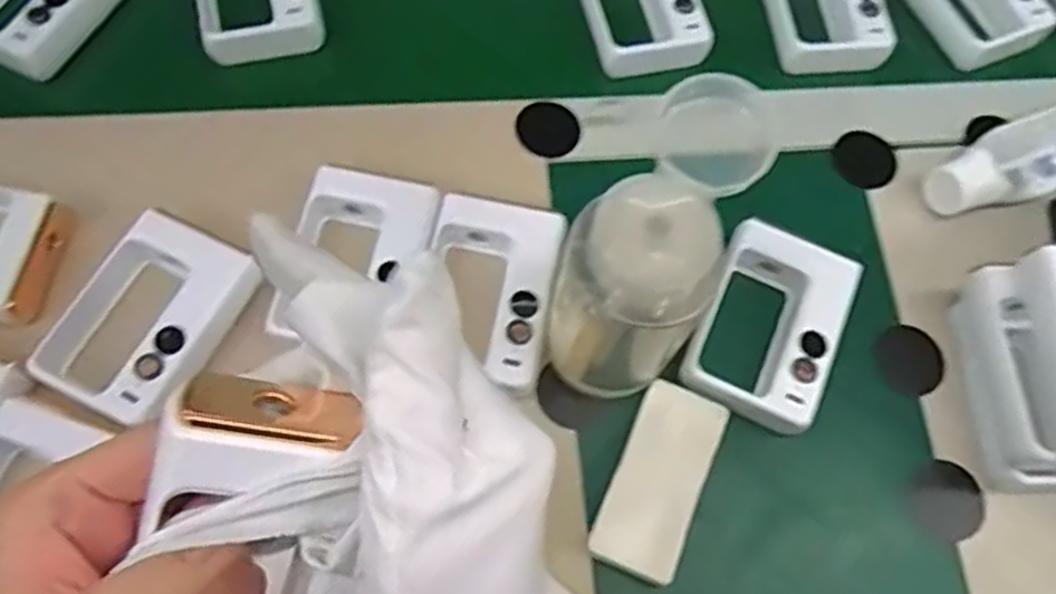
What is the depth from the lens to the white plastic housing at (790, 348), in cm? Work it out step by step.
Edge pixels: (809, 241), (737, 414)
Physical size across the line of sight ≈ 9.5 cm
Size in pixels = sqrt((809 - 737)^2 + (414 - 241)^2) = 187 px
Focal length ≈ 810 px
Depth = focal length * physical size / size in pixels = 810 * 9.5 / 187 = 41.1 cm
